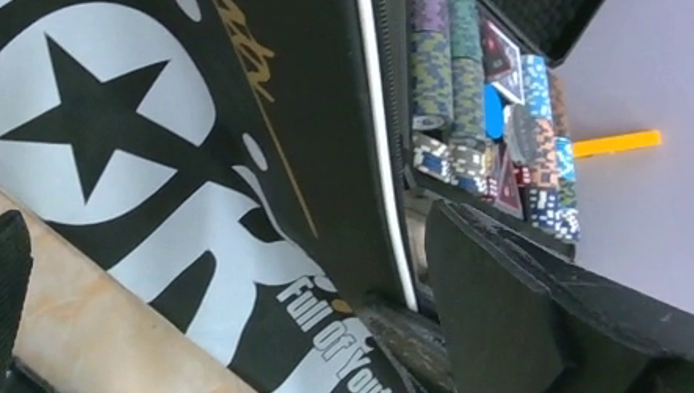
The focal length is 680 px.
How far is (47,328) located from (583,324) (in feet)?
0.851

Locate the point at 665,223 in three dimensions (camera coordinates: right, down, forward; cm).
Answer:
(35.5, 2.7, 84.1)

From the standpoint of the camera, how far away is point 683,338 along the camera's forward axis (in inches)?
3.32

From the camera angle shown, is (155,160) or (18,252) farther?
(155,160)

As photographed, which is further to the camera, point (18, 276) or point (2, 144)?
point (2, 144)

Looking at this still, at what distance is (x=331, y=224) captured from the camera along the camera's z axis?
235mm

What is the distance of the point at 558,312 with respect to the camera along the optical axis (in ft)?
0.314

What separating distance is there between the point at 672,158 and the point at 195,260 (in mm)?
677

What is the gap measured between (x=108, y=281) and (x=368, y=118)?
0.623 ft

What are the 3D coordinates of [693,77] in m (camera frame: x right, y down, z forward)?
(0.380, -0.136, 0.814)

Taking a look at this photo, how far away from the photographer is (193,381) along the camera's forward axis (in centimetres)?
35.6

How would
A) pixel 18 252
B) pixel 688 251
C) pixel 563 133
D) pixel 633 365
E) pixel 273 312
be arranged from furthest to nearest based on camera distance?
pixel 688 251, pixel 563 133, pixel 273 312, pixel 18 252, pixel 633 365

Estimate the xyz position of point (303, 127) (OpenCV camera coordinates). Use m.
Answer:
(-0.014, -0.021, 0.208)

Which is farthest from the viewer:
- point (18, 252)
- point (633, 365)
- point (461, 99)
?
point (461, 99)

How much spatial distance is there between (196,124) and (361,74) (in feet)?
0.432

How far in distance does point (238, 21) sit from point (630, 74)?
2.469 ft

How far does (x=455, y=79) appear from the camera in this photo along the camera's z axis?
549mm

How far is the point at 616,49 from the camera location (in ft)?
2.807

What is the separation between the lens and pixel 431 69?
50.6cm

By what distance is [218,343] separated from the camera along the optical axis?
1.091ft

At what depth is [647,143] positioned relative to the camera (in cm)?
83.0

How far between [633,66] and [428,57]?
437mm

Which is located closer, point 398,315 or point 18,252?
point 18,252
